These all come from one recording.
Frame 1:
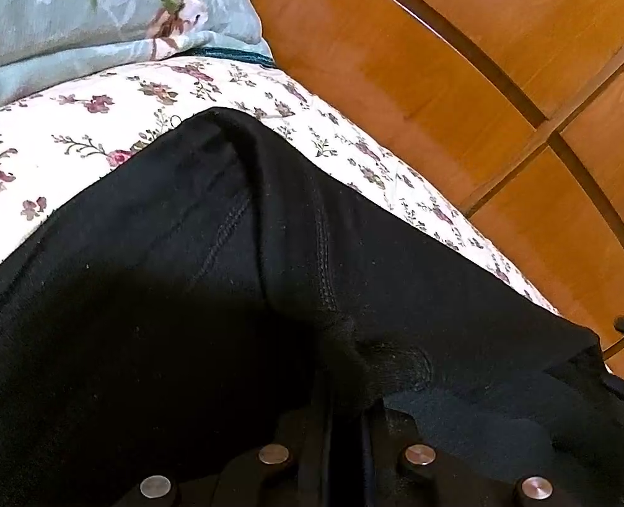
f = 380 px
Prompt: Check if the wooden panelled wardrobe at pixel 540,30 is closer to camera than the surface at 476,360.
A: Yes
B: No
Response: B

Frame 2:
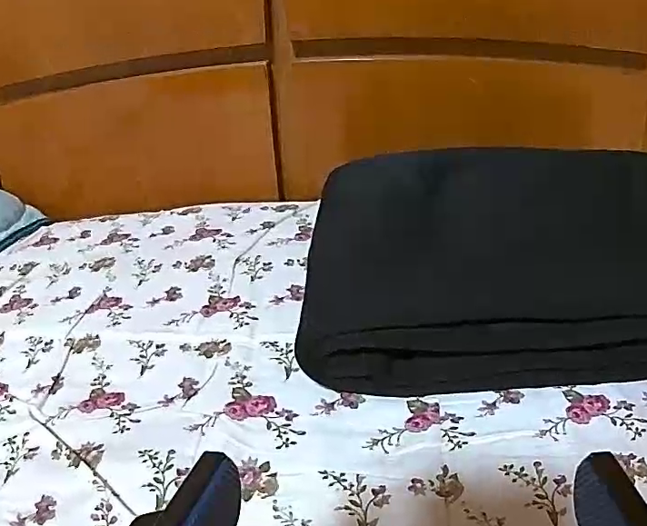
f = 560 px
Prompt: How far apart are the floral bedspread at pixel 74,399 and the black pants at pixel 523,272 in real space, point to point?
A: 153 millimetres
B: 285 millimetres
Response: B

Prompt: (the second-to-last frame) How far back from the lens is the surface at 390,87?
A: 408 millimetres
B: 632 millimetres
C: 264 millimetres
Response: A

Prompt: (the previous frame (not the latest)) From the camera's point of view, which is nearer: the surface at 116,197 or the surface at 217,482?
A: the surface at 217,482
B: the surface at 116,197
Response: A

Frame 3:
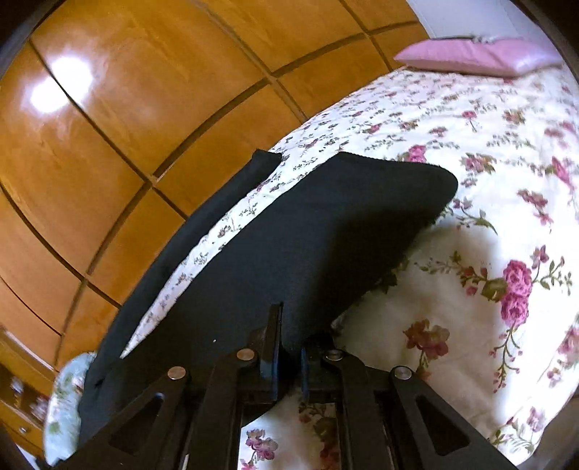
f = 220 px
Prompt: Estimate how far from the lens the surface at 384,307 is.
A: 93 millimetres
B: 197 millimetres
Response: A

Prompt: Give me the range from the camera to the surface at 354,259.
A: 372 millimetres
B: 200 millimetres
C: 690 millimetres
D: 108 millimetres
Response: D

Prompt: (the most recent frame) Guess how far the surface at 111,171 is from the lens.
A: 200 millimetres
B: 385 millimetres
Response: B

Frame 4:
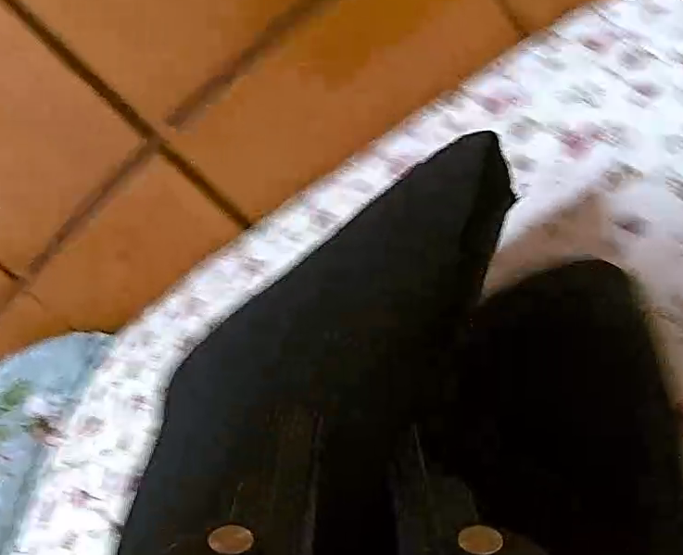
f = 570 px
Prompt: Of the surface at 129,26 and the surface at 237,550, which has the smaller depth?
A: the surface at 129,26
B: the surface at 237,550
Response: B

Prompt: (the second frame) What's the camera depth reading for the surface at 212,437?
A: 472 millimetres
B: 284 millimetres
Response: B

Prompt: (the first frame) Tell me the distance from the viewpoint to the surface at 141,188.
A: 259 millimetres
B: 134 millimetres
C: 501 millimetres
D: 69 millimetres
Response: B

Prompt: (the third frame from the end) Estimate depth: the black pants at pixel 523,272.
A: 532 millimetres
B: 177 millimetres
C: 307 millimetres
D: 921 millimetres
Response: C

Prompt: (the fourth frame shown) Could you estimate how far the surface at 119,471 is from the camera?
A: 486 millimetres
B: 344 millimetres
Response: A

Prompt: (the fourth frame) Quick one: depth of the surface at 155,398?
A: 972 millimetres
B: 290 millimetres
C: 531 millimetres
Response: C

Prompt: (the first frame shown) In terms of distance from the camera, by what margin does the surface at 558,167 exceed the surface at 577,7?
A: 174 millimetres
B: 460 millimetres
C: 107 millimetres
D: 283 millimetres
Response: C

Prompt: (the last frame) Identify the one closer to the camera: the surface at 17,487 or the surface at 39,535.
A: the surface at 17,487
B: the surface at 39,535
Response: B

